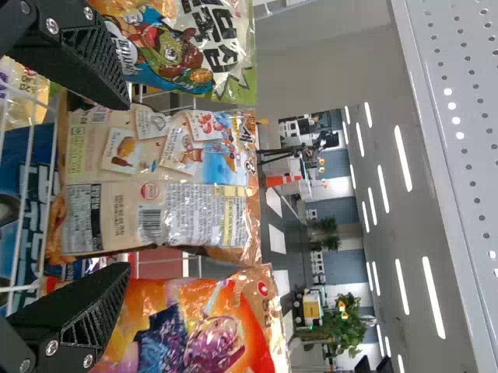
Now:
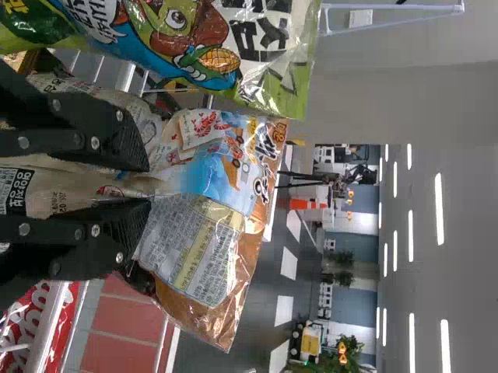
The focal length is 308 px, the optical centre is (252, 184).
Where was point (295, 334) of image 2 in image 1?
[296, 304]
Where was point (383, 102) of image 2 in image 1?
[331, 70]
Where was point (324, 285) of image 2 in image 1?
[314, 253]
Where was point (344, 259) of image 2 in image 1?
[327, 225]
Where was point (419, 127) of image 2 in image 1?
[367, 86]
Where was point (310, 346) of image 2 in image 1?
[312, 311]
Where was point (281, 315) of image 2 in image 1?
[279, 289]
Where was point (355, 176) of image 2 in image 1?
[319, 142]
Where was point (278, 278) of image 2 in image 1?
[269, 255]
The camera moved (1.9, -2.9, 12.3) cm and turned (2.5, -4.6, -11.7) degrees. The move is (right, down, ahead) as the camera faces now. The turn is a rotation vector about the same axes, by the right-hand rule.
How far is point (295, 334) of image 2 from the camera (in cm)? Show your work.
In image 1: (296, 304)
Lens distortion: small
With the camera's turn undone = (296, 304) rotated by (-2.5, 4.6, 11.7) degrees = (295, 330)
Disparity in y = 330 - 334 = -4 px, too small to triangulate
Depth ≈ 607.5 cm
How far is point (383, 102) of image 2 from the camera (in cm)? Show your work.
In image 1: (331, 70)
Lens distortion: small
With the camera's turn undone = (331, 70) rotated by (-2.5, 4.6, 11.7) degrees = (377, 103)
Disparity in x = 377 - 383 = -6 px, too small to triangulate
Depth ≈ 163.1 cm
